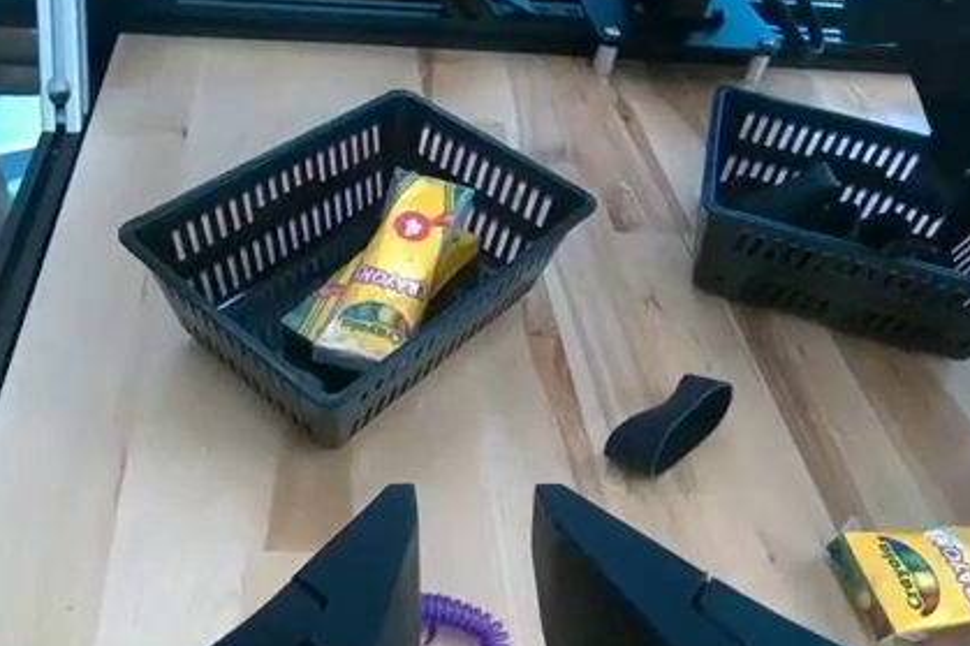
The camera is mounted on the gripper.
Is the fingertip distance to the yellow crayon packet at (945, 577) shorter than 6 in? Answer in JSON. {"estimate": false}
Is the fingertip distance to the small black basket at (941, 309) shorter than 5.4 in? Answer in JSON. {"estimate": false}
